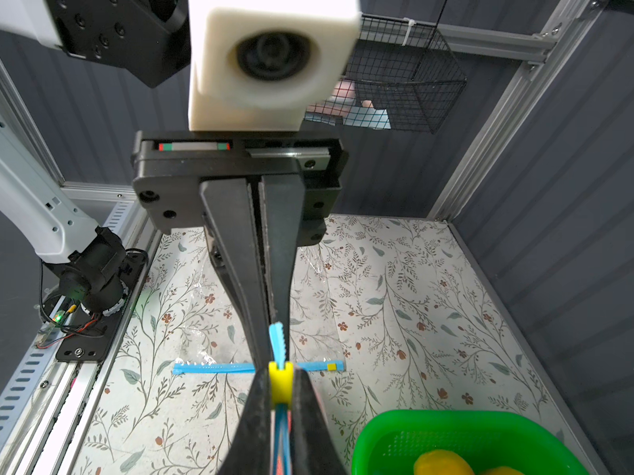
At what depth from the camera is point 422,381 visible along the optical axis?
461 millimetres

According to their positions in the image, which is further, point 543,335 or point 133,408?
point 543,335

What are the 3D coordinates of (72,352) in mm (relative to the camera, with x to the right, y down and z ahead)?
(-375, 165, 364)

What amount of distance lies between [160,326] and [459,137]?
0.728 meters

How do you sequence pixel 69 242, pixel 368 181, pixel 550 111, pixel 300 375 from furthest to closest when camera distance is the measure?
pixel 368 181 → pixel 550 111 → pixel 69 242 → pixel 300 375

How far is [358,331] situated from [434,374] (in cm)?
13.3

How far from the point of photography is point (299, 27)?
60 mm

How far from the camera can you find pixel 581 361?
487 millimetres

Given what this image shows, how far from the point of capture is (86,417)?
33.0cm

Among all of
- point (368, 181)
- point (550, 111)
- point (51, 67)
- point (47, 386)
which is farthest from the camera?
point (368, 181)

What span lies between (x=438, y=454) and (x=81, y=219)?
53.7 centimetres

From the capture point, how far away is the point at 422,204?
78.7cm

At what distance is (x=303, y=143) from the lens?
0.438ft

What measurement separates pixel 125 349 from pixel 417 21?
27.77 inches

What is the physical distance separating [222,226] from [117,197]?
2.234 ft

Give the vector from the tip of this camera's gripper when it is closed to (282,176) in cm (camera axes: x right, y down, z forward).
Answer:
(-0.5, -7.5, 2.3)

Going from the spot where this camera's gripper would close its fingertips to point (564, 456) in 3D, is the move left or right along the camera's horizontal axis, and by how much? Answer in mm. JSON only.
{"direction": "right", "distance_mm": 280}

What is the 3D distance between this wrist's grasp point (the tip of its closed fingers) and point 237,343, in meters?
0.382

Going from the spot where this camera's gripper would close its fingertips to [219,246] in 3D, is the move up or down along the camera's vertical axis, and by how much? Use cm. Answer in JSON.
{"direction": "up", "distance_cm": 4.6}

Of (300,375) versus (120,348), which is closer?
(300,375)

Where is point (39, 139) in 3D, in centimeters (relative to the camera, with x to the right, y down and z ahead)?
(-61.7, -20.4, 51.2)

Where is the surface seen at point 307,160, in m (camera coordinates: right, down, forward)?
(-0.006, -0.036, 0.131)

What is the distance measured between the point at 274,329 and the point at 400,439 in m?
0.340

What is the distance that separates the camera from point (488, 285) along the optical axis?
639mm

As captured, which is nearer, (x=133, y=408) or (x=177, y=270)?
(x=133, y=408)

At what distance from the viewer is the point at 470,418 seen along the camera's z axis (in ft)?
1.136

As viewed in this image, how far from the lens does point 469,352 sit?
513 millimetres
